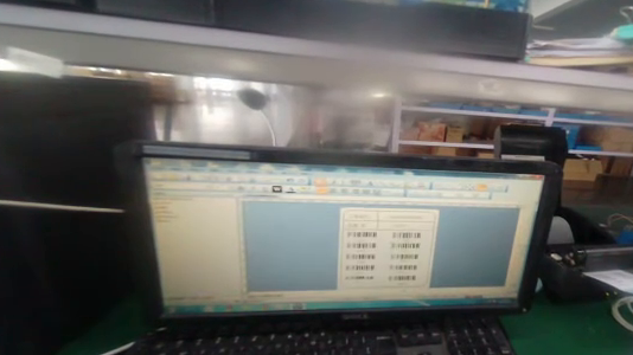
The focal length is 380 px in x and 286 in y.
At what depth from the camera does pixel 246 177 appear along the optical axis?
42.2cm

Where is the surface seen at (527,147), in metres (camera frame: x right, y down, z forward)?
(0.487, -0.098, 0.793)

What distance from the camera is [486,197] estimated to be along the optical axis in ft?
1.293

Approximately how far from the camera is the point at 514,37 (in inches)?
11.71

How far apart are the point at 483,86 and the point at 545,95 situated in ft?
0.248

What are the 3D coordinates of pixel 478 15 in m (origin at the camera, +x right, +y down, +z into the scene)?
(0.132, -0.183, 0.297)

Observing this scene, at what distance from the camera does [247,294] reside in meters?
0.468

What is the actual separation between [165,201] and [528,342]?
0.519 metres

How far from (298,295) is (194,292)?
10.9cm

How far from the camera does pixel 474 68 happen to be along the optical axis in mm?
339

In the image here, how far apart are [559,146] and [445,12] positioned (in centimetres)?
66.8

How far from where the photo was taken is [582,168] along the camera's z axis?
4245 millimetres

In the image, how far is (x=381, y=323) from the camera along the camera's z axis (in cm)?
48.4

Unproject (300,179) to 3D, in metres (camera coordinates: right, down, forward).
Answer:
(-0.014, 0.003, 0.416)

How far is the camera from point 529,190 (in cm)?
38.4

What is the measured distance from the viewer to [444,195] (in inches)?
15.80
